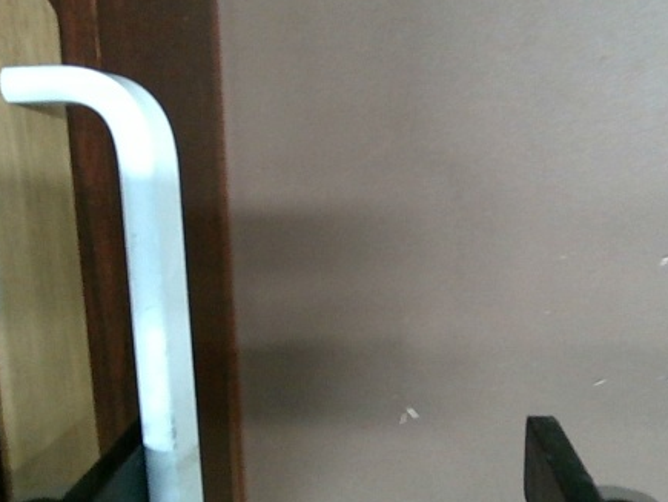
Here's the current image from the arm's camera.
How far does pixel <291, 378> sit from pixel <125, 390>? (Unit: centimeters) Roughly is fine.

13 cm.

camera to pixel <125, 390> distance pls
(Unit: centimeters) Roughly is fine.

17 cm.

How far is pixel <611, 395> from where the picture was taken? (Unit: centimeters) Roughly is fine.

26 cm.

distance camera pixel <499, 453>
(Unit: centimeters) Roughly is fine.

28 cm.

